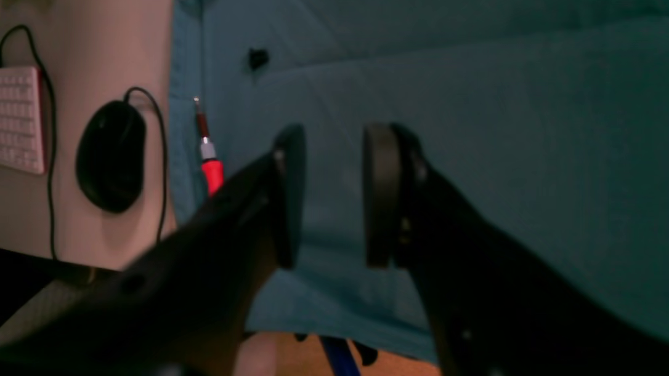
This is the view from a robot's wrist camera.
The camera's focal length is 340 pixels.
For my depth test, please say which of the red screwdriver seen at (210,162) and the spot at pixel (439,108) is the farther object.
The red screwdriver seen at (210,162)

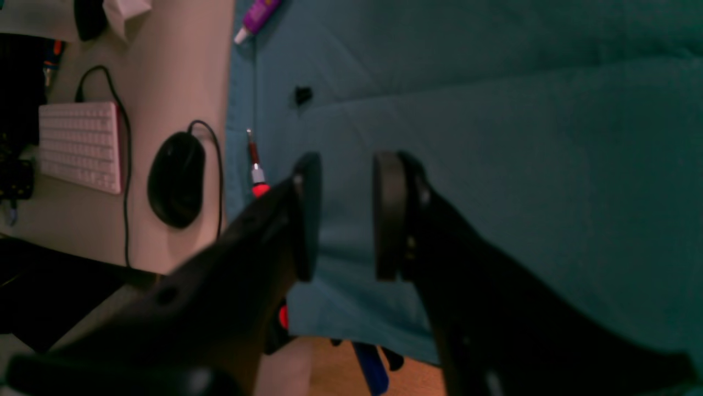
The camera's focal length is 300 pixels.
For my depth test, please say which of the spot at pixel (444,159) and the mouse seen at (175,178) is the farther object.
The mouse seen at (175,178)

